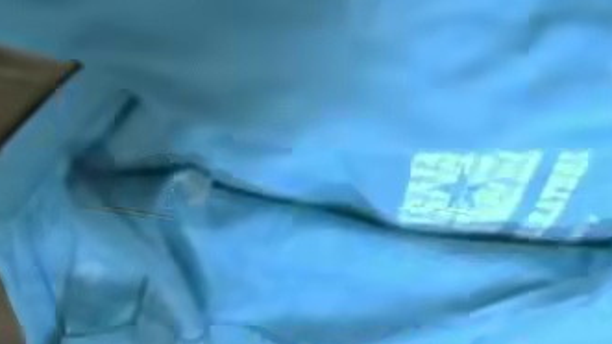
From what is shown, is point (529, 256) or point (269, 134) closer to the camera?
point (269, 134)

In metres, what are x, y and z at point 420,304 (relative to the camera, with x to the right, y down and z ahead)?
(0.049, 0.056, 0.255)

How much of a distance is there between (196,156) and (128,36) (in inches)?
1.96

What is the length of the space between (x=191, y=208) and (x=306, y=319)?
2.95 inches

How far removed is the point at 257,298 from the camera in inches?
9.98

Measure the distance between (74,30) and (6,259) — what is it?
0.102 m

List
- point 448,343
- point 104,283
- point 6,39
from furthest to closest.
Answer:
point 448,343 > point 104,283 > point 6,39

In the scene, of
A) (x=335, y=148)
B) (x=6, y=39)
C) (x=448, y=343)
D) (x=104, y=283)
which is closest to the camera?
(x=6, y=39)

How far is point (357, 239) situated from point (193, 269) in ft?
0.220

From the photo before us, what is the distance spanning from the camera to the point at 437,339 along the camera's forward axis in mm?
265

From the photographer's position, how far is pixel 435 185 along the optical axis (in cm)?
23.4

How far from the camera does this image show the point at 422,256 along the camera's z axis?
24.7 cm

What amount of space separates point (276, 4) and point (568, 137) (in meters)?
0.121

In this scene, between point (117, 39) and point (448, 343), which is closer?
point (117, 39)

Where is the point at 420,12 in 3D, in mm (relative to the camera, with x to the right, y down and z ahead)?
(38, -53, 200)

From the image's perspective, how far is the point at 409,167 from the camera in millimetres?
228

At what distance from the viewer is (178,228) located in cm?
23.0

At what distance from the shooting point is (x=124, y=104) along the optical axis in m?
0.212

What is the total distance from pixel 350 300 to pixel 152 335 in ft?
0.278

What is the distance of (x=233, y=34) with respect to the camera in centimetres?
19.9

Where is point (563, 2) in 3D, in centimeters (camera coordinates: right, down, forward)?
(8.5, -5.6, 20.2)

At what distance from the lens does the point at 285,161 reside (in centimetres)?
22.2

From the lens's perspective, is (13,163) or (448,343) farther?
(448,343)
